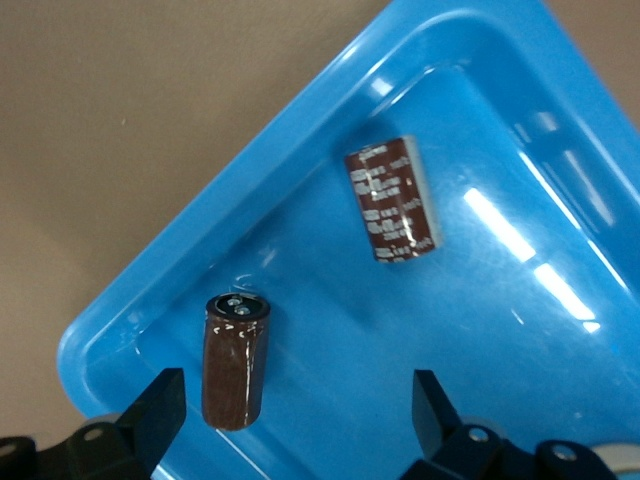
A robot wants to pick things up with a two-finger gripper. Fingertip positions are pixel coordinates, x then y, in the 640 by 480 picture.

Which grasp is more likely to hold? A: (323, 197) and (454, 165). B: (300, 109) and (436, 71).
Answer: A

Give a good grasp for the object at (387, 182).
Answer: [[335, 212], [450, 174]]

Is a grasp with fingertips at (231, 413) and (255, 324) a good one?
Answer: No

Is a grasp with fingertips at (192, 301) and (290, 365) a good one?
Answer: Yes

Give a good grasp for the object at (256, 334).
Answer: [[196, 344], [292, 357]]

